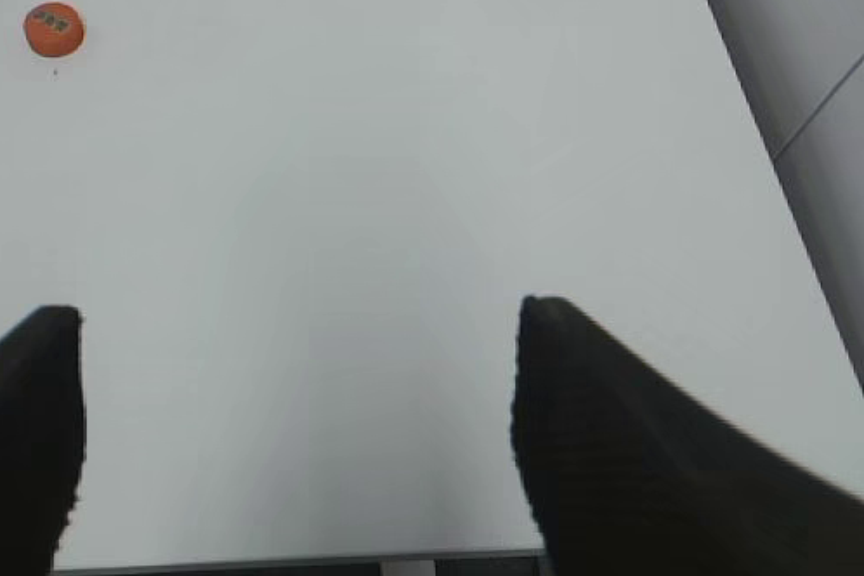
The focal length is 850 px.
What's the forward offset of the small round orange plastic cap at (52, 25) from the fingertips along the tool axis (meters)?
0.352
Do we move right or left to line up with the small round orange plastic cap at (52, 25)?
left
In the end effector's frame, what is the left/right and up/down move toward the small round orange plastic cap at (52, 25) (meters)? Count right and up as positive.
[-0.127, -0.036]
